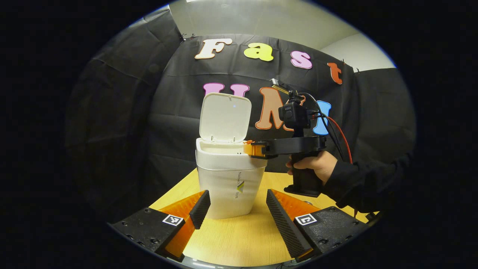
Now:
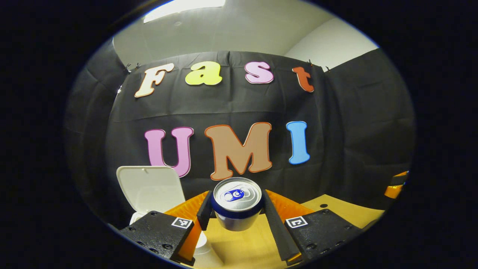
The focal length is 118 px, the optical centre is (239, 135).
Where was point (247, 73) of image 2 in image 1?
[292, 58]
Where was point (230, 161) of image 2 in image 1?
[272, 116]
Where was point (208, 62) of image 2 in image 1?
[262, 44]
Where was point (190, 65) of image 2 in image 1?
[247, 43]
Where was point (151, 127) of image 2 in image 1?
[211, 81]
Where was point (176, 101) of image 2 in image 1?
[236, 66]
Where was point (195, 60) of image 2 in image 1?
[250, 40]
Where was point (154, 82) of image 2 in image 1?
[215, 50]
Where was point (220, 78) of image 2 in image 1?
[272, 57]
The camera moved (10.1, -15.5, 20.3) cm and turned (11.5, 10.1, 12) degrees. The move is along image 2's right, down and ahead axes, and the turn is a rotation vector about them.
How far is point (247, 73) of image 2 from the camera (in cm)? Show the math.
Same point in image 1: (292, 58)
Lens distortion: too large to triangulate
Estimated depth ≈ 62.4 cm
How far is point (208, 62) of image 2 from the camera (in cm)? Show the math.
Same point in image 1: (262, 44)
Lens distortion: too large to triangulate
Estimated depth ≈ 62.5 cm
